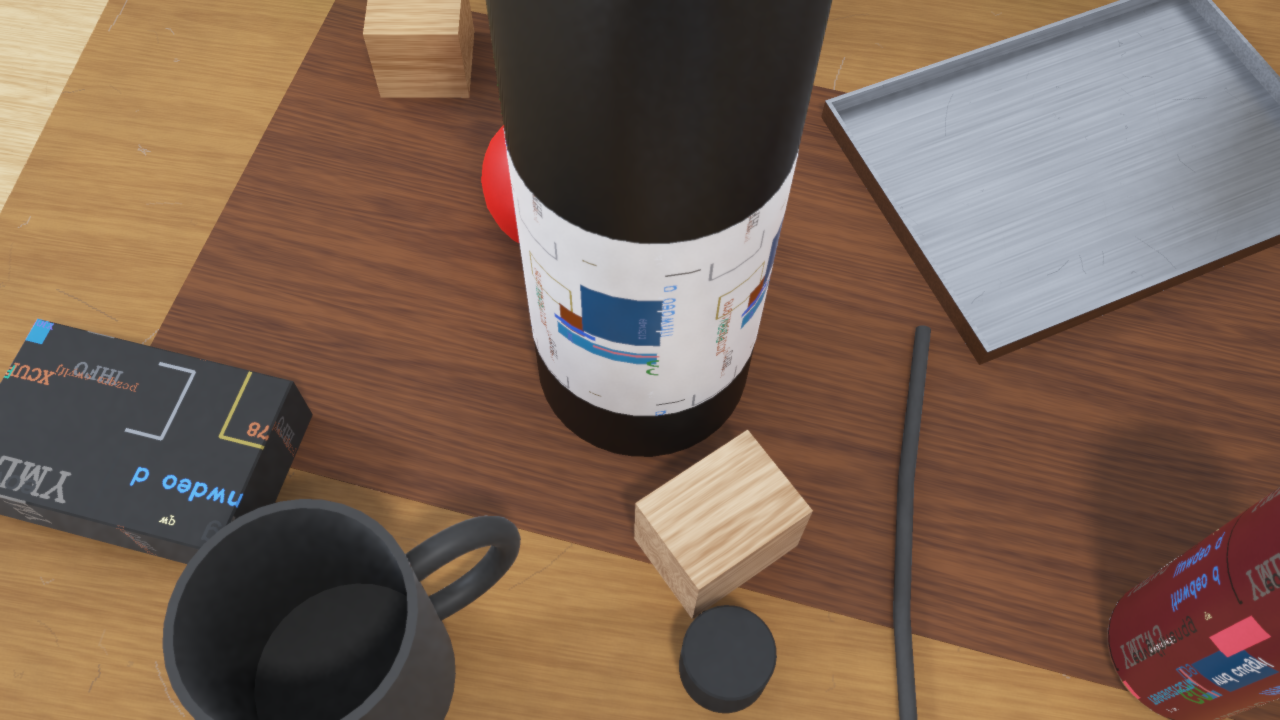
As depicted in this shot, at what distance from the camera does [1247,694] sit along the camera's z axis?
1.174ft

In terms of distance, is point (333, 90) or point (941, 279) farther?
point (333, 90)

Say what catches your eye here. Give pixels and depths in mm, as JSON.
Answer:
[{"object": "mug", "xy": [323, 616], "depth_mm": 416}]

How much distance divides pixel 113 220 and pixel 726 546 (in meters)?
0.312

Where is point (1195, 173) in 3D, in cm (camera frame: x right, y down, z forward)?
(25.5, -8.6, 51.7)

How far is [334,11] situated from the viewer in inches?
21.96

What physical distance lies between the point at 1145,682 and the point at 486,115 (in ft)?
1.194

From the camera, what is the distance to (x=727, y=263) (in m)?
0.334

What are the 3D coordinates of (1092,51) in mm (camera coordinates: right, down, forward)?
(221, -151, 550)

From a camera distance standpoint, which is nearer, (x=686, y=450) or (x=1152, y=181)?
(x=686, y=450)

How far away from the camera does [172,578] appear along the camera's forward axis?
0.426 m

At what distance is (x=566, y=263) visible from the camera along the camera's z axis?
0.337 meters

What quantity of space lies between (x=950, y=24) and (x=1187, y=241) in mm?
157

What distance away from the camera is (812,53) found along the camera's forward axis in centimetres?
27.8

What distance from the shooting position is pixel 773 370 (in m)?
0.470

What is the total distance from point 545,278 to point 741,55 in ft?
0.414

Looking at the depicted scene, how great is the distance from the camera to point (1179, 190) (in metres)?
0.512
